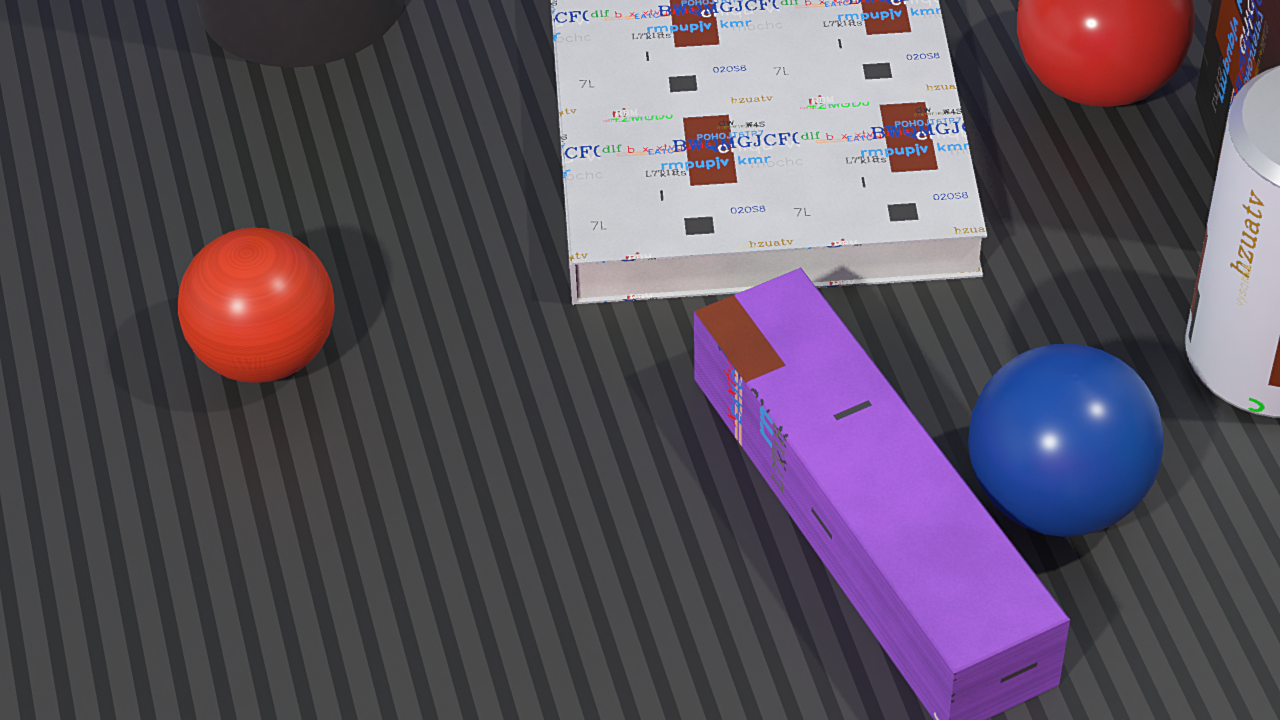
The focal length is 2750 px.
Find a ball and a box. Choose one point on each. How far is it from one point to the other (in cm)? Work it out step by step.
Ball: at (1066, 439), depth ~ 91.6 cm
Box: at (879, 501), depth ~ 92.6 cm
Difference in the image plane ~ 6.5 cm
Depth difference = 92.6 - 91.6 = 1.0 cm
Total distance = sqrt(difference in the image plane**2 + depth difference**2) = sqrt(6.5**2 + 1.0**2) = 6.6 cm
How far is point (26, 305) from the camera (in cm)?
104.6
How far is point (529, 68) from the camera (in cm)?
112.4
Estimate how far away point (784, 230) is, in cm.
103.1
